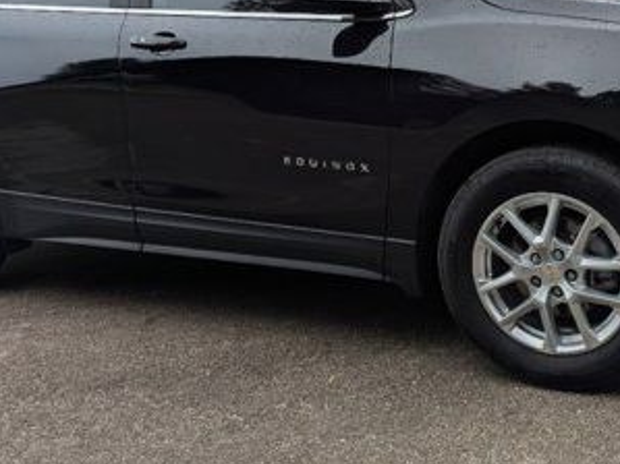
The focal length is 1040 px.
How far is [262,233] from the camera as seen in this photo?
3779 mm

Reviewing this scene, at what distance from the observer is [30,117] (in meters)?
4.23

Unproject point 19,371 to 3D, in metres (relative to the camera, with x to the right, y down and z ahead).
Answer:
(-1.01, 0.48, 3.77)

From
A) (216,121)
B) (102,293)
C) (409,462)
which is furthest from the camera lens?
(102,293)

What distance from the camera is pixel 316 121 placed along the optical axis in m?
3.56

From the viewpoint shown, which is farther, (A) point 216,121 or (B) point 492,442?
(A) point 216,121

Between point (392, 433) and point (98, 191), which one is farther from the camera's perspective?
point (98, 191)

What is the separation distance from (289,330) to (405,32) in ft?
4.19

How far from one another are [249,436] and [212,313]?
118cm

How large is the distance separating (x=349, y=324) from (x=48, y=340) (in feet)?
3.74

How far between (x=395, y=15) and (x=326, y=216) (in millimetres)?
738

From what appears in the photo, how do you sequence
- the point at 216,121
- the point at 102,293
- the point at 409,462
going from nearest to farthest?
the point at 409,462, the point at 216,121, the point at 102,293

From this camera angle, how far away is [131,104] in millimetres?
3948

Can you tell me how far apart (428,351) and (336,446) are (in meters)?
0.79

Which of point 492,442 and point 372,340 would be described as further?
point 372,340

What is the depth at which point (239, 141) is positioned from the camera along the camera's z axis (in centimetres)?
374

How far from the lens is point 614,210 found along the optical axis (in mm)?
3086

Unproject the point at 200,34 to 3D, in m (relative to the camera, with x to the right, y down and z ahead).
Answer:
(-0.40, -0.72, 3.79)

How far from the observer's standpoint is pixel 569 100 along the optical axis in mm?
3108

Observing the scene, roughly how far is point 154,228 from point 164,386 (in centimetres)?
74

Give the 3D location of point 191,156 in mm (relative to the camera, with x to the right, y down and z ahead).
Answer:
(-434, -282, 3866)

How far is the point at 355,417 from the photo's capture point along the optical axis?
3.23 meters

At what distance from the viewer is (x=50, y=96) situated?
4.15 metres
